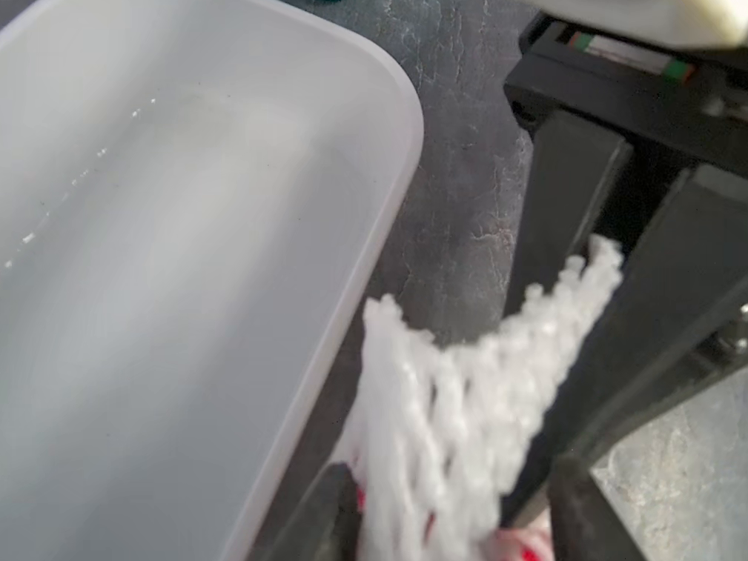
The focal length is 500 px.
how far in front of the tool tip is the white tub at pixel (x=35, y=230), along the approach
Answer: 12.4 cm
How much left-right adjustment before the fingers are lined up with the white tub at pixel (x=35, y=230)?
Answer: 17.5 cm to the left
